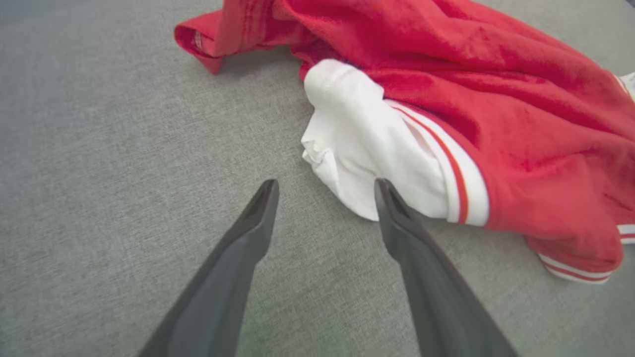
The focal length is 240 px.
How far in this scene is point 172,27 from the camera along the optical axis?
0.184m

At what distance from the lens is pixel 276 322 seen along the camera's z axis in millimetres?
123

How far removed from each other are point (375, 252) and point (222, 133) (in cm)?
11.8

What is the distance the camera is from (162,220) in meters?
0.131

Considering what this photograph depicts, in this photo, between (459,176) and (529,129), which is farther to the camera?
(529,129)

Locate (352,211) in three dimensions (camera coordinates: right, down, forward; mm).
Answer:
(22, 25, 146)

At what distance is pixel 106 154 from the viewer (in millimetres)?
140

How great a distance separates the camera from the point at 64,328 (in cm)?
10.9

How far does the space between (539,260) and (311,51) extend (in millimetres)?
208

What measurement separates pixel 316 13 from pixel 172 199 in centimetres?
13.0

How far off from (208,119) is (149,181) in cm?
5.1

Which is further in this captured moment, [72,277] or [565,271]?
[565,271]

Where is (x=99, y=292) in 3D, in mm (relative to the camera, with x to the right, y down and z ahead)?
(-109, 61, 116)

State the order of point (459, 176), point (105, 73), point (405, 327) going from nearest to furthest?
point (459, 176)
point (405, 327)
point (105, 73)

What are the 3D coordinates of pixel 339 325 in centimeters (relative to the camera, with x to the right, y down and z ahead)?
(1.2, 8.2, 12.7)

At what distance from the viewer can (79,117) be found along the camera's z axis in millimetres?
147

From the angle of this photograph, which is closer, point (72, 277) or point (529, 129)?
point (72, 277)

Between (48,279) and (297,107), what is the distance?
16.6 centimetres

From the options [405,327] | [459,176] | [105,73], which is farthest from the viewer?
[105,73]

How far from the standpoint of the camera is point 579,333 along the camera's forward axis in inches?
5.91

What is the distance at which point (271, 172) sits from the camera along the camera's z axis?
0.148 meters

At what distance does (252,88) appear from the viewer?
0.553 ft

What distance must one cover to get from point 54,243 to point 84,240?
1.6 centimetres
